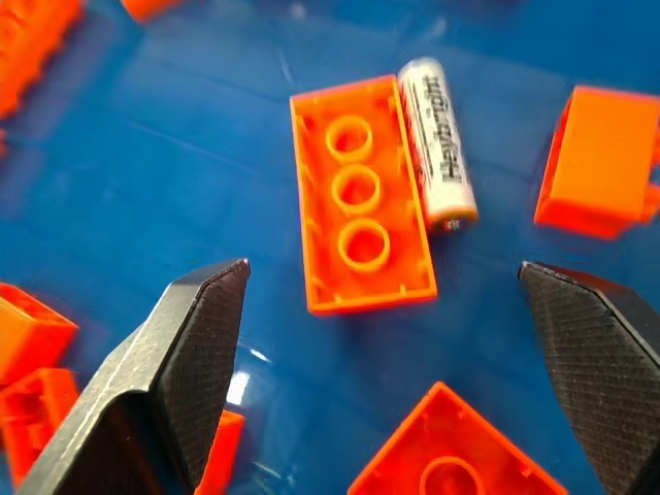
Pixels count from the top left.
Where in the image can you see a battery? Answer: <438, 140>
